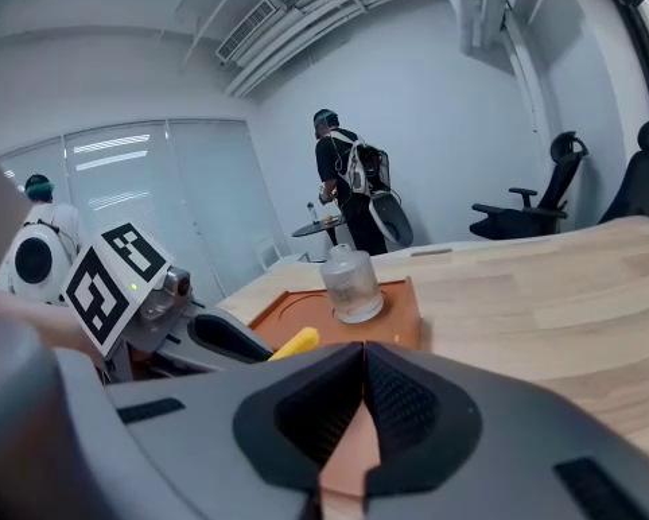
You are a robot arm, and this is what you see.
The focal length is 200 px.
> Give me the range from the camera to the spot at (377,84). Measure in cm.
The spot at (377,84) sits 153.2 cm from the camera.
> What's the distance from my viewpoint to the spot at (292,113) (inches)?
From the lens, the spot at (292,113) is about 84.6 in away.
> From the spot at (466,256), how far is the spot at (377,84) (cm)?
The spot at (466,256) and the spot at (377,84) are 205.1 cm apart.
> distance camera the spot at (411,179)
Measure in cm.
From where the picture was taken, the spot at (411,179) is about 177.0 cm away.
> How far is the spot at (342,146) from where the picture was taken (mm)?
In camera coordinates, the spot at (342,146) has a depth of 1319 mm.
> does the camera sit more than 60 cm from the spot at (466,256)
No
